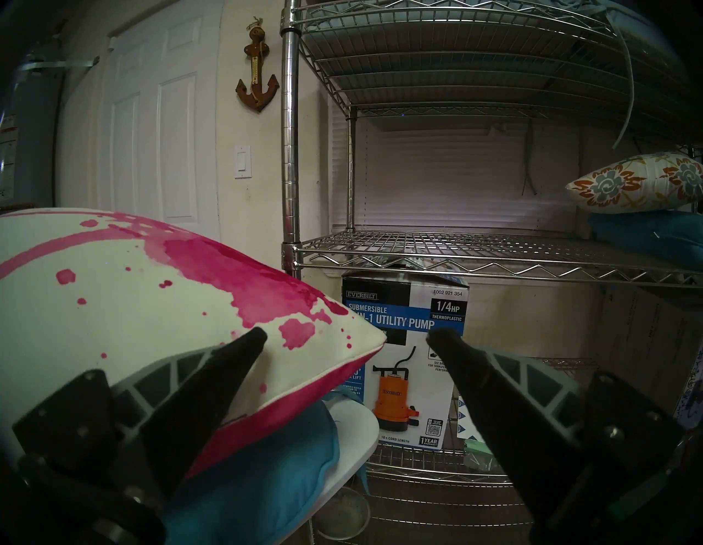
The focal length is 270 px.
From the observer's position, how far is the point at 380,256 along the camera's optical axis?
375 millimetres

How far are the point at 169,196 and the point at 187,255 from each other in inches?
46.60

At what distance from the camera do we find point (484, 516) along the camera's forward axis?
23.74 inches

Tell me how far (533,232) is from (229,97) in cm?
117.0

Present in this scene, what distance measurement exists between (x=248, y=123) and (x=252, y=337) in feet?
3.33

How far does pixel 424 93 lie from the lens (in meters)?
0.62

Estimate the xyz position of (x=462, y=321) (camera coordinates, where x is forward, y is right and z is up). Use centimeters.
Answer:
(40.8, 17.6, -7.9)

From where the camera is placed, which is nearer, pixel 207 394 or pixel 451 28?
pixel 207 394

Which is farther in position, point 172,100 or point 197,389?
point 172,100

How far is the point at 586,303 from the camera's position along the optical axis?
77.5cm

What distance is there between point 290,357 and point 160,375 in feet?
0.23

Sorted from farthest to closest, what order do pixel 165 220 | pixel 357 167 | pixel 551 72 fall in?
pixel 165 220
pixel 357 167
pixel 551 72

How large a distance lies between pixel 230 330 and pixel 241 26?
1221mm

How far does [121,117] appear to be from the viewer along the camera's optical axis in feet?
3.43

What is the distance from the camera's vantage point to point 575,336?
2.630 ft

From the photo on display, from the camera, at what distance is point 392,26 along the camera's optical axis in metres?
0.36

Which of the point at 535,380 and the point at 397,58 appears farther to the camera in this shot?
the point at 397,58

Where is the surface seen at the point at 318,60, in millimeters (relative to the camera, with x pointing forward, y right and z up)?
(473, -60, 409)

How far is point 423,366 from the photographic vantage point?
1.437 feet

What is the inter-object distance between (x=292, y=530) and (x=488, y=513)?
0.80 metres

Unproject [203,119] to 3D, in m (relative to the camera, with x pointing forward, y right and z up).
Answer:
(0.942, -0.564, 0.584)

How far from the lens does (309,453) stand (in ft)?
0.66

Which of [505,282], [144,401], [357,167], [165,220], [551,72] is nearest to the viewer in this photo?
[144,401]
